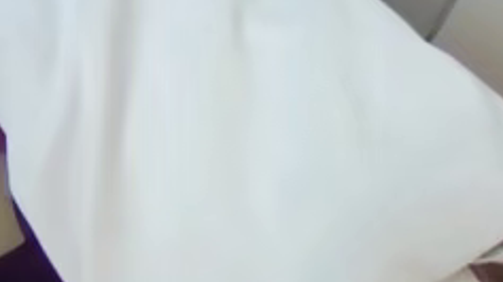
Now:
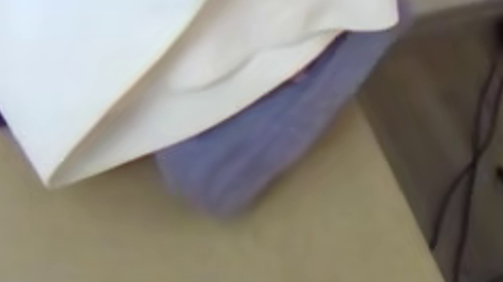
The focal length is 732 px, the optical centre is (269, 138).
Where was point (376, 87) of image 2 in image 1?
hidden
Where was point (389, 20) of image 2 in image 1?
out of view
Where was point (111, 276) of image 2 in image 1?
out of view
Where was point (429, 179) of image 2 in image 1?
out of view
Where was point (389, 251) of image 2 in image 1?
out of view
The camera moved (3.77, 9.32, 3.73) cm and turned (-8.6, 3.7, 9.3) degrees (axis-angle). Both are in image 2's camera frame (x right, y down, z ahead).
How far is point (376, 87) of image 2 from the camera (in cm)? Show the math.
In image 1: hidden, so can't triangulate
Estimated depth ~ 151.4 cm
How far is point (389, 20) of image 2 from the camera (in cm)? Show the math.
In image 1: out of view, so can't triangulate
Estimated depth ~ 30.1 cm
